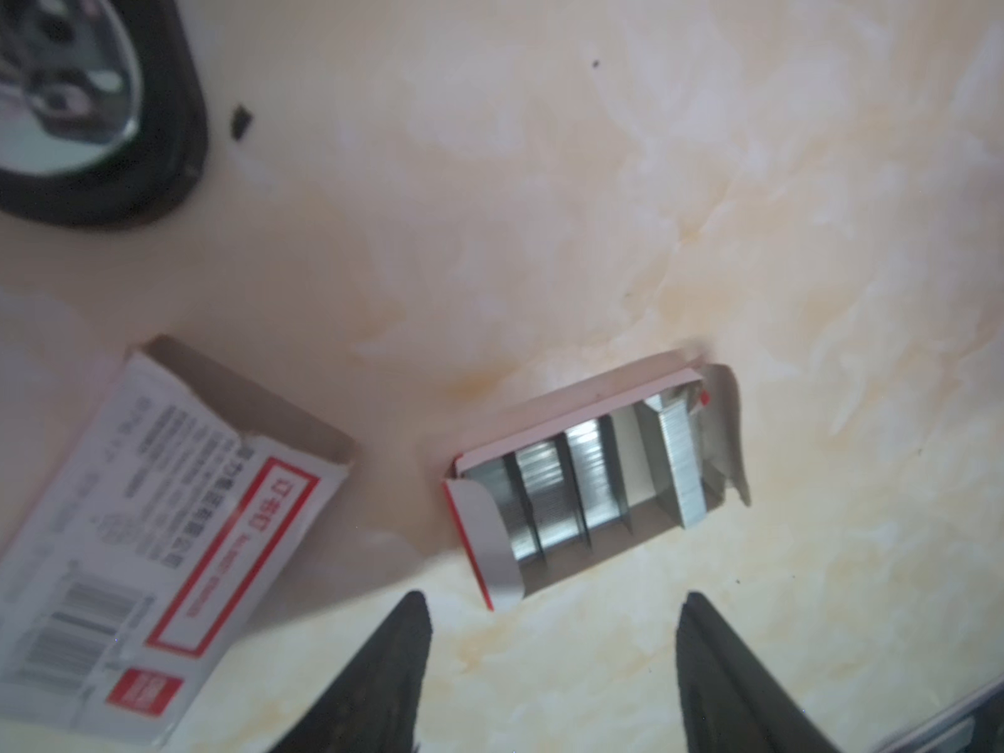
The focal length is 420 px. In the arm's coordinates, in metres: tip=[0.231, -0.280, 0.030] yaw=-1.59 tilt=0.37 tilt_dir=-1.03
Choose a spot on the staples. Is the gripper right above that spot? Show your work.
Staples: at (584, 482)
Going straight down, the gripper lands at: (523, 559)
Error right in the image ≈ 0.019 m
Error up in the image ≈ 0.016 m
Image right, in the arm's axes = (cos(yaw), sin(yaw)) = (cos(-1.59), sin(-1.59)) = (-0.019, -1.000)
Image up, in the arm's axes = (-sin(yaw), cos(yaw)) = (1.000, -0.019)
Move = error right · image right + error up · image up = 0.019 · (-0.019, -1.000) + 0.016 · (1.000, -0.019) = (0.016, -0.019) m
Goal = tip + move = (0.231, -0.280) + (0.016, -0.019) = (0.247, -0.299) m
Distance to move = √(0.016² + (-0.019)²) = 0.025 m
Lined up (within 0.02 m)? 0.025 ≥ 0.02, so no
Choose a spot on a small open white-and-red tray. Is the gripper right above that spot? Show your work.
Small open white-and-red tray: at (479, 534)
Going straight down, the gripper lands at: (523, 559)
Error right in the image ≈ -0.011 m
Error up in the image ≈ 0.009 m
Image right, in the arm's axes = (cos(yaw), sin(yaw)) = (cos(-1.59), sin(-1.59)) = (-0.019, -1.000)
Image up, in the arm's axes = (-sin(yaw), cos(yaw)) = (1.000, -0.019)
Move = error right · image right + error up · image up = -0.011 · (-0.019, -1.000) + 0.009 · (1.000, -0.019) = (0.009, 0.011) m
Goal = tip + move = (0.231, -0.280) + (0.009, 0.011) = (0.240, -0.269) m
Distance to move = √(0.009² + 0.011²) = 0.014 m
Lined up (within 0.02 m)? 0.014 < 0.02, so yes
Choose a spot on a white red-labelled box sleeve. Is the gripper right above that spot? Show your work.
White red-labelled box sleeve: at (159, 521)
Going straight down, the gripper lands at: (523, 559)
Error right in the image ≈ -0.069 m
Error up in the image ≈ 0.030 m
Image right, in the arm's axes = (cos(yaw), sin(yaw)) = (cos(-1.59), sin(-1.59)) = (-0.019, -1.000)
Image up, in the arm's axes = (-sin(yaw), cos(yaw)) = (1.000, -0.019)
Move = error right · image right + error up · image up = -0.069 · (-0.019, -1.000) + 0.030 · (1.000, -0.019) = (0.031, 0.068) m
Goal = tip + move = (0.231, -0.280) + (0.031, 0.068) = (0.262, -0.212) m
Distance to move = √(0.031² + 0.068²) = 0.075 m
Lined up (within 0.02 m)? 0.075 ≥ 0.02, so no
